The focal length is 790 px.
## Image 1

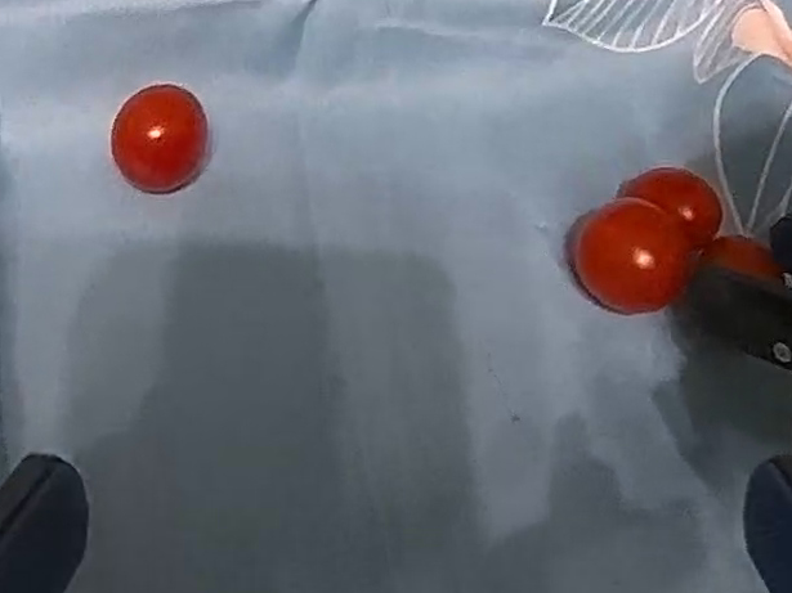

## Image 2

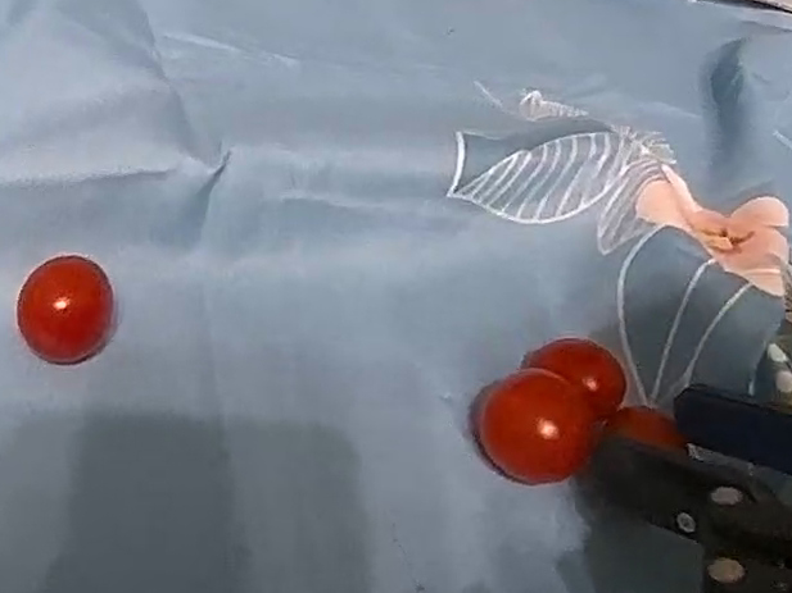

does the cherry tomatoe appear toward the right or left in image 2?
right
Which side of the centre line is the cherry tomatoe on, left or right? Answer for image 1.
right
